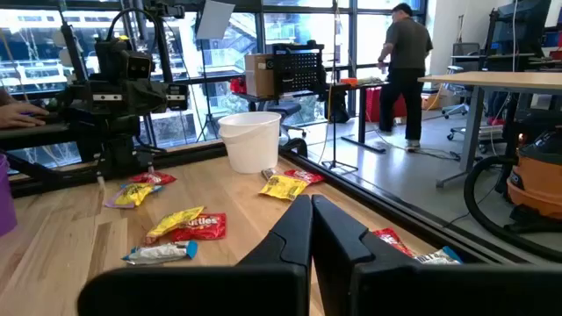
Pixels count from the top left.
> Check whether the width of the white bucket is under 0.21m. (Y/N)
Y.
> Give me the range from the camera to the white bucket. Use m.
0.60
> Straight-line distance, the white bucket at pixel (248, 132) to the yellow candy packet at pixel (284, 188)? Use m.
0.15
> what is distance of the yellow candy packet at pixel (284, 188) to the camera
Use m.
0.54
